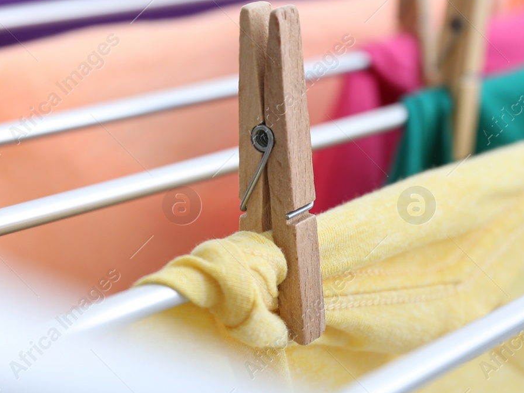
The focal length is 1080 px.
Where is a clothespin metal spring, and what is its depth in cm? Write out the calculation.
Pixel: (261, 146)
Edges: (246, 211), (266, 126)
Apparent size = √((266 − 246)² + (211 − 126)²) = 87 px
Physical size ≈ 1.9 cm
Depth = focal length × physical size / apparent size = 1080 × 1.9 / 87 = 23.6 cm
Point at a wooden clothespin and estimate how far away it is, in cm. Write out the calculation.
Pixel: (280, 160)
Edges: (260, 2), (302, 343)
Apparent size = √((302 − 260)² + (343 − 2)²) = 344 px
Physical size ≈ 7.3 cm
Depth = focal length × physical size / apparent size = 1080 × 7.3 / 344 = 22.9 cm
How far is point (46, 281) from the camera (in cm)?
33.4
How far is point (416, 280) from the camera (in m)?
0.263
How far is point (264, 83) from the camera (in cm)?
22.6
